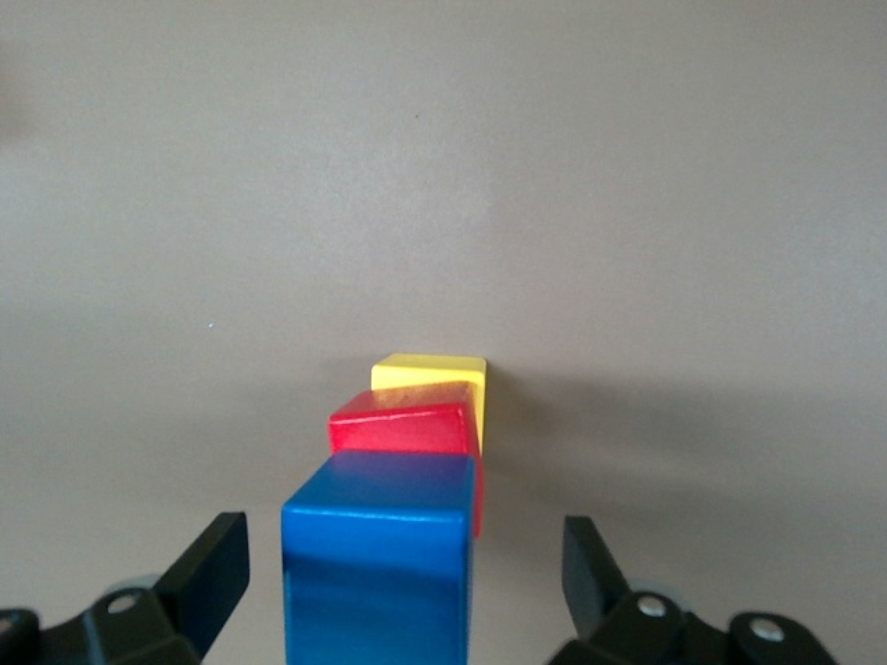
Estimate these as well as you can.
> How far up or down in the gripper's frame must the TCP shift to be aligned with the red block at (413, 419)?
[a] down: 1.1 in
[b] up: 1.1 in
[b] up: 1.1 in
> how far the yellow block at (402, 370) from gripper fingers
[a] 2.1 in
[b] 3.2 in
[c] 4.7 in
[b] 3.2 in
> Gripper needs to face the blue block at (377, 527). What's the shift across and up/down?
left: 0.3 in, then up: 0.5 in
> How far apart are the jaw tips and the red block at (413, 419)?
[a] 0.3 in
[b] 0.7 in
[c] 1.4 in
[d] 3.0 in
[c] 1.4 in
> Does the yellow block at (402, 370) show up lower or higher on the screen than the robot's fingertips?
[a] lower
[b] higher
[b] higher
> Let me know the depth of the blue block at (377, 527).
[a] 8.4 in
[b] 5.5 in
[b] 5.5 in
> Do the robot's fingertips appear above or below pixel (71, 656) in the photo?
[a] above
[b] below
[a] above
